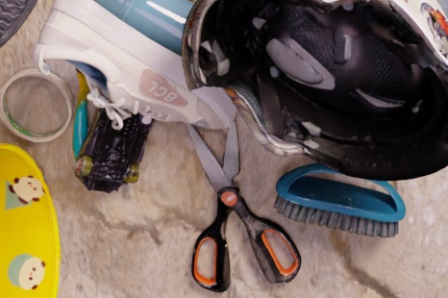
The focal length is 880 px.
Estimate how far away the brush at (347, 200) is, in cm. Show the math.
Opposite edges: (276, 185), (405, 212)
Physical span across the view ≈ 14.5 cm
Span in pixels = sqrt((405 - 276)^2 + (212 - 185)^2) = 132 px
Depth = focal length * physical span / span in pixels = 880 * 14.5 / 132 = 96.7 cm
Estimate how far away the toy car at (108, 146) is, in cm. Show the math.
Opposite edges: (132, 114), (112, 192)
Physical span across the view ≈ 8.9 cm
Span in pixels = sqrt((132 - 112)^2 + (192 - 114)^2) = 81 px
Depth = focal length * physical span / span in pixels = 880 * 8.9 / 81 = 96.7 cm
